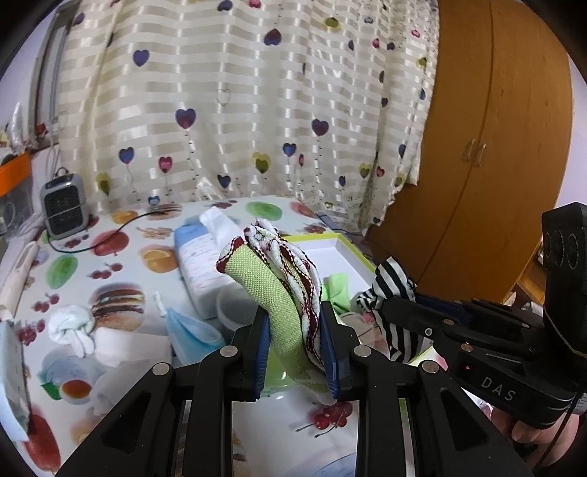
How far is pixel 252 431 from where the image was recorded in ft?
0.543

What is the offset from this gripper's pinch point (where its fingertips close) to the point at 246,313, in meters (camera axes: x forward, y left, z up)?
(0.090, 0.047, -0.031)

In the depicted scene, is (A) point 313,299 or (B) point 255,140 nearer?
(A) point 313,299

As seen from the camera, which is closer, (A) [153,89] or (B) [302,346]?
(B) [302,346]

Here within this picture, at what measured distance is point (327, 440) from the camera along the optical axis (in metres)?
0.166

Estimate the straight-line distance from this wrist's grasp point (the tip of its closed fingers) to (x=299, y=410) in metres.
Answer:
0.147

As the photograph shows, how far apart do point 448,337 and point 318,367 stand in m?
0.072

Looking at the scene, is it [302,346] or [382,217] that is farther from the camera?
[382,217]

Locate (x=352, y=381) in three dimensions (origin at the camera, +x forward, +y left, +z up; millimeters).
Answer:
(67, -21, -46)

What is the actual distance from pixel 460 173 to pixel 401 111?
35.4 cm

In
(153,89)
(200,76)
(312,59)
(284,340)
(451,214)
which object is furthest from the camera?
(451,214)

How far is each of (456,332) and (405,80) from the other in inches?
39.15

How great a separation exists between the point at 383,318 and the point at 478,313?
2.95 inches

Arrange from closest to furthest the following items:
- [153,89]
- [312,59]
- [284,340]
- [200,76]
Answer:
[284,340] < [153,89] < [200,76] < [312,59]

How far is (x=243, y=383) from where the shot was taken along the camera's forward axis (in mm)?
67

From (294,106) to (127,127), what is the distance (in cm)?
48.8

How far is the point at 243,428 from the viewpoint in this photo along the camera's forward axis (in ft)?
0.544

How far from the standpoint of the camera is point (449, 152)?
0.723 m

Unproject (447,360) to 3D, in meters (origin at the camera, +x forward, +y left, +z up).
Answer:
(0.085, -0.078, -0.056)

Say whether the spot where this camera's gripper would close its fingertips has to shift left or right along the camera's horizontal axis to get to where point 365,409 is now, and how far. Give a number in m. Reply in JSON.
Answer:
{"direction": "right", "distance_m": 0.021}

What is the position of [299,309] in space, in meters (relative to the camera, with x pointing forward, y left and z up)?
(0.107, -0.003, -0.029)

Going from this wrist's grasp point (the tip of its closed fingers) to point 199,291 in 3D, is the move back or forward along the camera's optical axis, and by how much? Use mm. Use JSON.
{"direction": "forward", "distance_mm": 103}

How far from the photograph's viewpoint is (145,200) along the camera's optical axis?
53.5 centimetres

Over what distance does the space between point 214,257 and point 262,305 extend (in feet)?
0.588

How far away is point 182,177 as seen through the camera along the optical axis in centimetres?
59.5

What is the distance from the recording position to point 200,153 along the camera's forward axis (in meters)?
0.597

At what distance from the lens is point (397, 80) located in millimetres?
661
